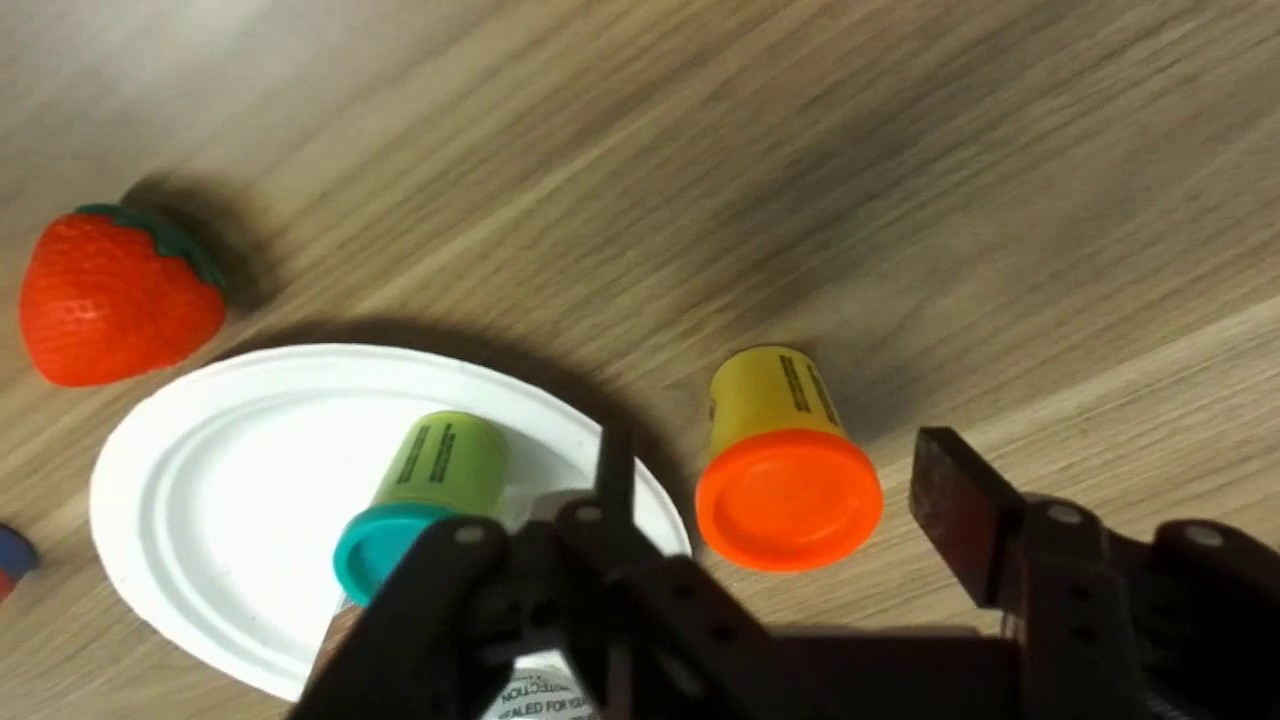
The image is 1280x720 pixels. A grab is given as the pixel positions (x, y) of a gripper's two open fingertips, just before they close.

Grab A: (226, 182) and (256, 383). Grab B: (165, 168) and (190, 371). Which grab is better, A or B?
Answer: B

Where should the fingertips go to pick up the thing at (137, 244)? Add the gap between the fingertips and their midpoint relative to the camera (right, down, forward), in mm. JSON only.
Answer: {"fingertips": [[32, 175], [252, 350]], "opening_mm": 68, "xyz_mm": [-138, -26, 206]}

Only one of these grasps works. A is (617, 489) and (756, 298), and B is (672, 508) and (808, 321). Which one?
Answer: B

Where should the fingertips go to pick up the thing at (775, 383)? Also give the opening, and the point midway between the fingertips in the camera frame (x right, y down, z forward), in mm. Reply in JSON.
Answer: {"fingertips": [[660, 460], [897, 420]], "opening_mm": 72, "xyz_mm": [40, 23, 223]}

